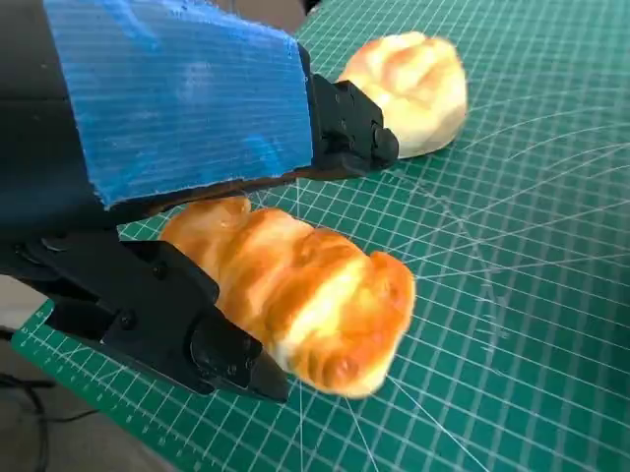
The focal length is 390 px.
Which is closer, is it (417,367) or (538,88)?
(417,367)

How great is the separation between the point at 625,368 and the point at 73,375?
0.235 meters

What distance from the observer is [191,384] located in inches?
3.37

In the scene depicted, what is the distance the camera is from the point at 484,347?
0.159 metres

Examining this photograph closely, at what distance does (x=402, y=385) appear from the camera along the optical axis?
156mm

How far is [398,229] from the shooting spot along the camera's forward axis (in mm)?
198

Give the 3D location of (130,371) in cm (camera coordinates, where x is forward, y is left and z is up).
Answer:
(17.6, 8.4, -6.1)

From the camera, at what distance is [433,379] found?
15.5cm

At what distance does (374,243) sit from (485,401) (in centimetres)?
8.5

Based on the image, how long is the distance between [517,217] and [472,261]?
0.114 ft

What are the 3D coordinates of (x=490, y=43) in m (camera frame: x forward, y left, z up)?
(0.277, -0.128, 0.141)

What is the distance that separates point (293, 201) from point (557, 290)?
13.6cm

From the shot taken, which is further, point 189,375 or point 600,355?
point 600,355

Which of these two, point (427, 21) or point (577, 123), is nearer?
point (577, 123)

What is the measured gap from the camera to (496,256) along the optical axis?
18.2 centimetres

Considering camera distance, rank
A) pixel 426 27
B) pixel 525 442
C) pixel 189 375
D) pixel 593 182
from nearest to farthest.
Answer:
pixel 189 375, pixel 525 442, pixel 593 182, pixel 426 27

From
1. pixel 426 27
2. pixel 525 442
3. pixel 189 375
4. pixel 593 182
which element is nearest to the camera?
pixel 189 375

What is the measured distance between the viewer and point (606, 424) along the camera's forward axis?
13.8 cm

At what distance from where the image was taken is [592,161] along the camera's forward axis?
0.204 m

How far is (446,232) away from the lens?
0.633 feet

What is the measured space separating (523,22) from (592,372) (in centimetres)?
26.0

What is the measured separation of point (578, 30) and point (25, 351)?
397 mm

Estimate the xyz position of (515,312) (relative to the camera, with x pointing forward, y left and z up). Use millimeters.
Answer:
(165, -87, -32)
